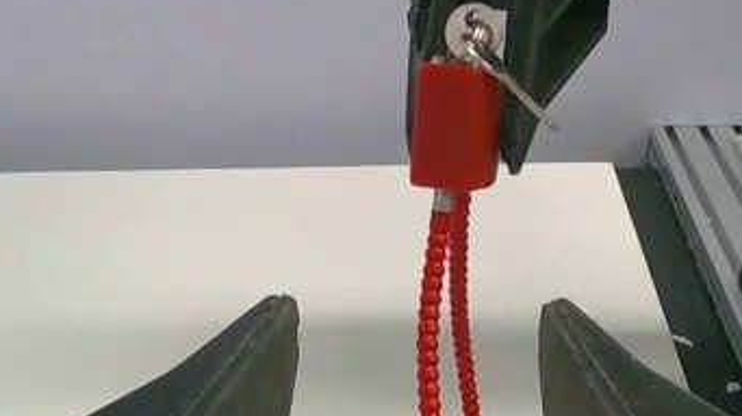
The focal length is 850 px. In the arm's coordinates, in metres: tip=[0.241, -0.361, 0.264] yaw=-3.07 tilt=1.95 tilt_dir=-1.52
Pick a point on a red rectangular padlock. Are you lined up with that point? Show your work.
Red rectangular padlock: at (456, 122)
Going straight down, the gripper lands: below the image
Offset right in the image ≈ 0.010 m
Offset up in the image ≈ 0.068 m
Image right, in the arm's axes = (cos(yaw), sin(yaw)) = (cos(-3.07), sin(-3.07)) = (-0.997, -0.072)
Image up, in the arm's axes = (-sin(yaw), cos(yaw)) = (0.072, -0.997)
Move = offset right · image right + offset up · image up = 0.010 · (-0.997, -0.072) + 0.068 · (0.072, -0.997) = (-0.005, -0.069) m
Goal = tip + move = (0.241, -0.361) + (-0.005, -0.069) = (0.236, -0.430) m
Length of the move = √((-0.005)² + (-0.069)²) = 0.069 m
Lined up (within 0.02 m)? 0.069 ≥ 0.02, so no
